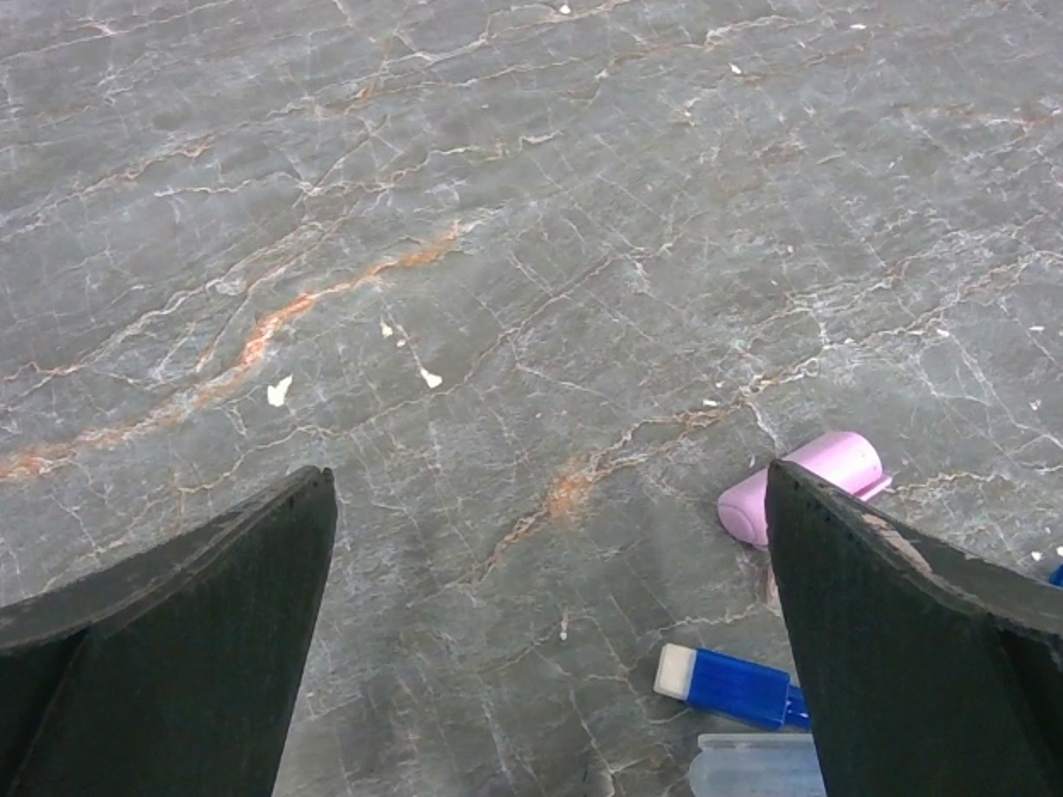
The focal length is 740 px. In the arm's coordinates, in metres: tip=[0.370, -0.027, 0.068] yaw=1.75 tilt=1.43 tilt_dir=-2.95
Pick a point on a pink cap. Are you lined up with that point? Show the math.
Pink cap: at (836, 456)
Where the gripper would land if lowered vertically: (563, 570)
Offset right in the image ~ 0.072 m
Offset up in the image ~ 0.022 m
Image right, in the arm's axes = (cos(yaw), sin(yaw)) = (cos(1.75), sin(1.75)) = (-0.178, 0.984)
Image up, in the arm's axes = (-sin(yaw), cos(yaw)) = (-0.984, -0.178)
Move = offset right * image right + offset up * image up = 0.072 * (-0.178, 0.984) + 0.022 * (-0.984, -0.178) = (-0.034, 0.067) m
Goal = tip + move = (0.370, -0.027) + (-0.034, 0.067) = (0.336, 0.040) m
Length of the move = sqrt((-0.034)**2 + 0.067**2) = 0.075 m
Lined up (within 0.02 m)? 0.075 >= 0.02, so no
